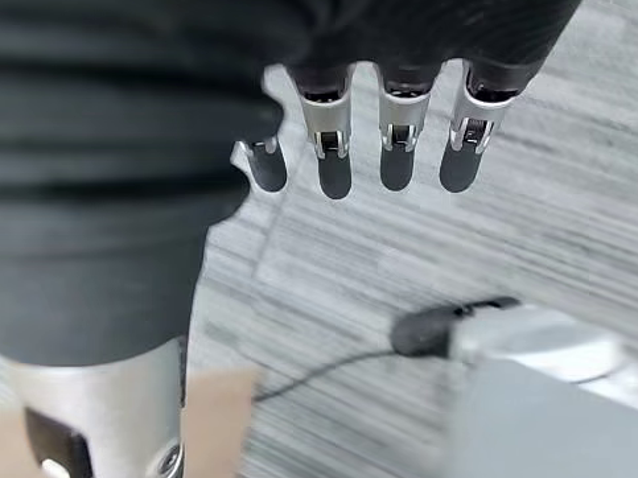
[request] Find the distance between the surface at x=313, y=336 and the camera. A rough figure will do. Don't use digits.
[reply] sixty-two centimetres
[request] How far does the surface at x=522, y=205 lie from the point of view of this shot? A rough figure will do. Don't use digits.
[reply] sixty centimetres
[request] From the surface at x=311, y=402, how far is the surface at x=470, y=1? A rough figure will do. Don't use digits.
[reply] sixty-one centimetres
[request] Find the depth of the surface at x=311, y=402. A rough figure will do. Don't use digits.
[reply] sixty centimetres
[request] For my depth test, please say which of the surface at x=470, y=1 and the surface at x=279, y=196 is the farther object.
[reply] the surface at x=279, y=196
